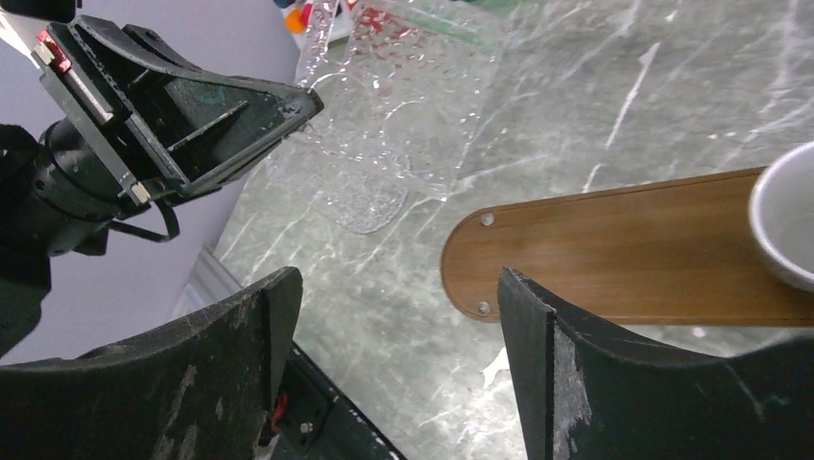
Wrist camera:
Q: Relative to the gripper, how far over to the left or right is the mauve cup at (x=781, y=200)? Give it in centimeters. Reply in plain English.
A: The lateral offset of the mauve cup at (x=781, y=200) from the gripper fingertips is 18.9 cm right.
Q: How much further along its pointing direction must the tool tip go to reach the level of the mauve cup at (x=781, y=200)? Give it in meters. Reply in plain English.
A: Looking down the gripper's axis, the fingertips are behind the mauve cup at (x=781, y=200) by 0.062 m.
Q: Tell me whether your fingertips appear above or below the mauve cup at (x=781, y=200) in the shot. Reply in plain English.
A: The fingertips appear below the mauve cup at (x=781, y=200) in the shot.
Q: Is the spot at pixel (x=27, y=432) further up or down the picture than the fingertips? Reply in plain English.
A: In the picture, the spot at pixel (x=27, y=432) appears further down.
